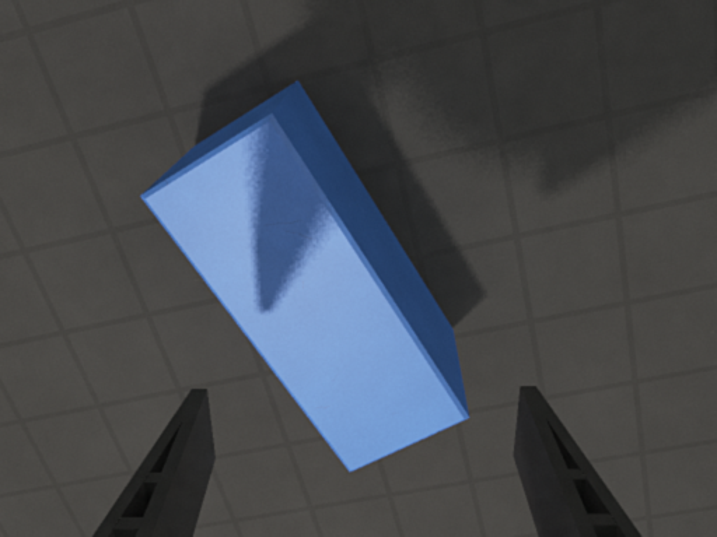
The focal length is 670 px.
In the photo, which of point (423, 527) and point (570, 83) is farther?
point (423, 527)

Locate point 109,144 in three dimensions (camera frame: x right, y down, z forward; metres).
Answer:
(-0.081, -0.040, 0.218)

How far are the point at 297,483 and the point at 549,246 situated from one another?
138mm

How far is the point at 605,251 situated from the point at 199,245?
13.5cm

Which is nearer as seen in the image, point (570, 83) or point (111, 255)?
point (570, 83)

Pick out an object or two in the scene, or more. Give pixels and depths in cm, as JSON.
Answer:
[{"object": "block", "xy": [315, 278], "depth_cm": 17.5}]

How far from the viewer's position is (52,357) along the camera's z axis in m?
0.25

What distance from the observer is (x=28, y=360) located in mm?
253

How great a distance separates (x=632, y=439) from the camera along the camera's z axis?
0.845 ft

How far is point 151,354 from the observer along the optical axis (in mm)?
250

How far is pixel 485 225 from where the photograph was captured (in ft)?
0.74

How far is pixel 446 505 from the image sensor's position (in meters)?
0.27

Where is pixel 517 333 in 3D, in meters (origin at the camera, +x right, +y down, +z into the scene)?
(0.057, 0.023, 0.241)

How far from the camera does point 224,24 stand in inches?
7.94

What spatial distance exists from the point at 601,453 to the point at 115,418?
0.19 metres

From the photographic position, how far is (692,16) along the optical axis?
196 mm

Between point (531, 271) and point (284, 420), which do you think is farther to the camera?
point (284, 420)

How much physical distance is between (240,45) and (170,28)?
0.02 meters
